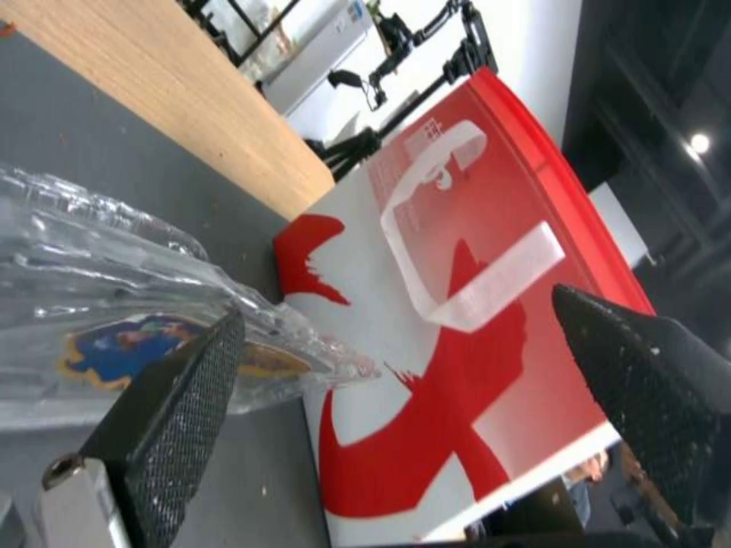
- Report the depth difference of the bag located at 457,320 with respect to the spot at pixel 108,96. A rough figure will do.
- Around -44 mm, I think.
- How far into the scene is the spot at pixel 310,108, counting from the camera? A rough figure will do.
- The spot at pixel 310,108 sits about 2933 mm away.
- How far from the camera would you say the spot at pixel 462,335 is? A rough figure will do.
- 300 mm.
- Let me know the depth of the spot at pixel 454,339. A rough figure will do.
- The camera is 304 mm from the spot at pixel 454,339.
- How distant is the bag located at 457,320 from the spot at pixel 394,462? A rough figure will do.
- That's roughly 110 mm.
